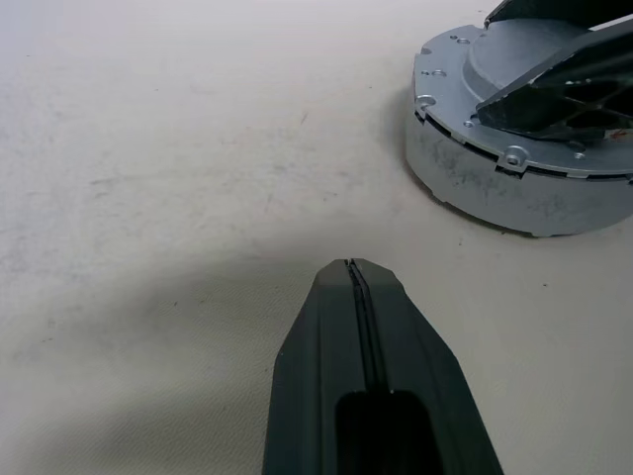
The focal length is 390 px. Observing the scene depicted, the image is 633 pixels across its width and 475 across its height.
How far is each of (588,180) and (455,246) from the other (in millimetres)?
41

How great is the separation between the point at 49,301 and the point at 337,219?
0.092 m

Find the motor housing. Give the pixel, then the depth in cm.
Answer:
[513, 188], 11.4 cm

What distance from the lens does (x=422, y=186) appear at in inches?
5.70

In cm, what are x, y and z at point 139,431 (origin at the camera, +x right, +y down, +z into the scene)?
(-4.2, 4.6, 9.2)

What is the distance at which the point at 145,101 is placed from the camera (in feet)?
0.598

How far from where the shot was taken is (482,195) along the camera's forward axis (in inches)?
4.81

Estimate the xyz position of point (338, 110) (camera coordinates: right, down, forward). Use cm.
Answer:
(1.0, -5.8, 17.6)

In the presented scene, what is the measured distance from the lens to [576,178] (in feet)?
0.349

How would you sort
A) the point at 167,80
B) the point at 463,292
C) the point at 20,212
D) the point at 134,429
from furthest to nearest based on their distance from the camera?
the point at 167,80, the point at 20,212, the point at 463,292, the point at 134,429

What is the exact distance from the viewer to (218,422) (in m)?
0.093

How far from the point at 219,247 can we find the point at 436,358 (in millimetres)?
83

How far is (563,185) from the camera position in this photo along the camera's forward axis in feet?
0.354

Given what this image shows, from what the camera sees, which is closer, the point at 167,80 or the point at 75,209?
the point at 75,209

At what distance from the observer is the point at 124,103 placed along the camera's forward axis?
18.1 cm

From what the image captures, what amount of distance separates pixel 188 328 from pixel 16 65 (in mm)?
190

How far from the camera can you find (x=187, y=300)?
0.115 m

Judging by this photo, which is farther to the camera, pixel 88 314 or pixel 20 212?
pixel 20 212
